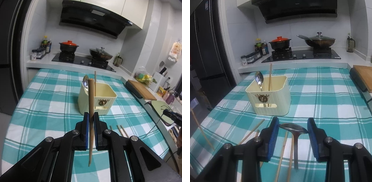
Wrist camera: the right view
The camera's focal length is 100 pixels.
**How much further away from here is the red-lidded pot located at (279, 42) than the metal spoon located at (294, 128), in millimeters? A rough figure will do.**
854 mm.

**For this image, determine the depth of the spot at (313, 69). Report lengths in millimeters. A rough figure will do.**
749 mm.

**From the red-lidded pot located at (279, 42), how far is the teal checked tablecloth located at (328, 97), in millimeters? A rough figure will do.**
774 mm.

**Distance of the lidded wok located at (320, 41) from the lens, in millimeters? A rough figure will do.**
795 mm.

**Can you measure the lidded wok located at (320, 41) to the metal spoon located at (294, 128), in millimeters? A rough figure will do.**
900 mm.

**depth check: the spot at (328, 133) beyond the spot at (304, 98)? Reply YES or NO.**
NO.

